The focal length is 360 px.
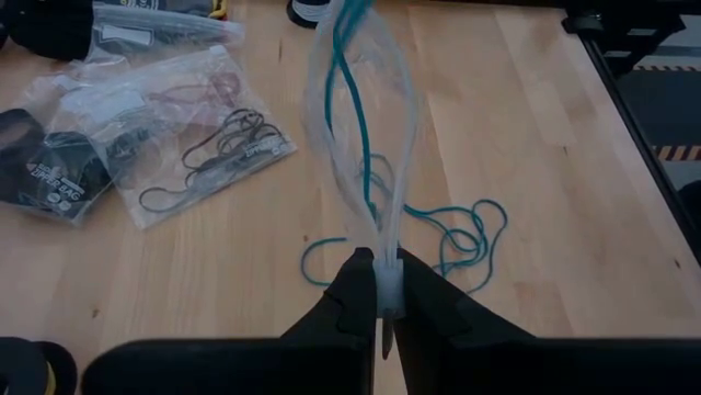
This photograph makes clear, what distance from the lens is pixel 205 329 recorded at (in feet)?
0.916

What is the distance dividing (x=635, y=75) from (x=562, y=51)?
1.464m

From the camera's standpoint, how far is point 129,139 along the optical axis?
0.324 metres

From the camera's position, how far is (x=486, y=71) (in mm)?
448

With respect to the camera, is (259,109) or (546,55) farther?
(546,55)

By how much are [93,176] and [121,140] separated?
0.041 m

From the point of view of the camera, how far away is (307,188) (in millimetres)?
345

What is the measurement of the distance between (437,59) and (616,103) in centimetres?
23.6

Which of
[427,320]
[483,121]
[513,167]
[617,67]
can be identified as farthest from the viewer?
[617,67]

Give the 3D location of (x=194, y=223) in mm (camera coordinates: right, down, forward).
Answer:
(-142, 20, 317)

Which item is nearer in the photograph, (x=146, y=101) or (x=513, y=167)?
(x=146, y=101)

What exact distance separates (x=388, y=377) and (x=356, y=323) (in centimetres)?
24.8

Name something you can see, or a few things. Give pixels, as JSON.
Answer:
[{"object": "teal rubber band", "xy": [353, 99]}]

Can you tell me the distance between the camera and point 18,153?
0.298 meters

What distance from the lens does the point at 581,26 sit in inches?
19.75

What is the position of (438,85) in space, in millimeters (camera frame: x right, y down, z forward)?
(104, -140, 429)

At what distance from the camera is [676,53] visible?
5.391ft

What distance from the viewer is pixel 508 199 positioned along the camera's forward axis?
0.365m
